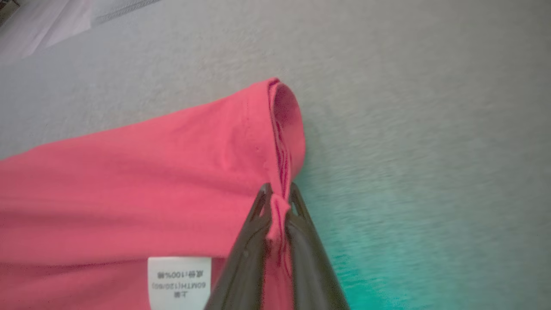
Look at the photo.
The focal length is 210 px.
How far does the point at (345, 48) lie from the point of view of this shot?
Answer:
about 0.156 m
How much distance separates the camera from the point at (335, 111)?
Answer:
about 0.132 m
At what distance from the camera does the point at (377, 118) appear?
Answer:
about 0.125 m
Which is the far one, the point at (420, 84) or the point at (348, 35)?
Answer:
the point at (348, 35)
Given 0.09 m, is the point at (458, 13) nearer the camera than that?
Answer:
no
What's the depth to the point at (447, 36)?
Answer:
about 0.150 m
